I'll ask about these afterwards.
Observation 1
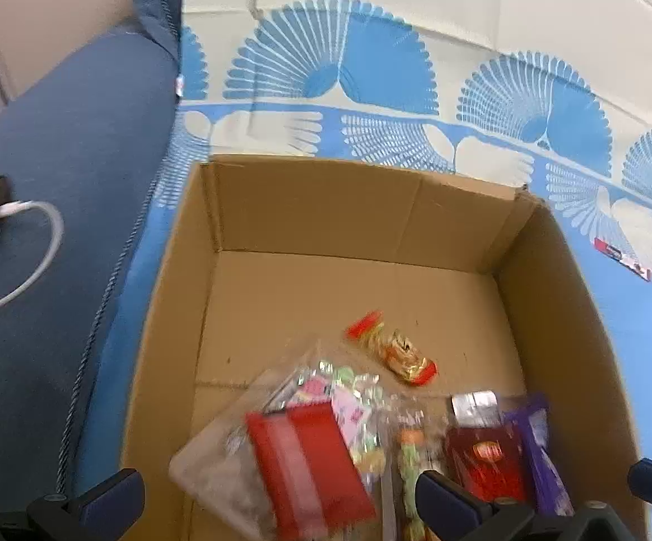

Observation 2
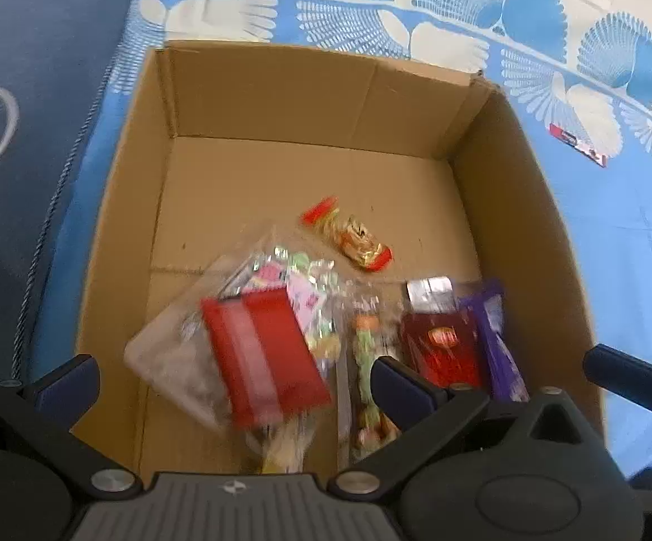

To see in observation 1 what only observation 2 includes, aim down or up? Down
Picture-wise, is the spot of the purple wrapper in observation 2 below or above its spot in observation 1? Above
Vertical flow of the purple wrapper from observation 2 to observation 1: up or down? Down
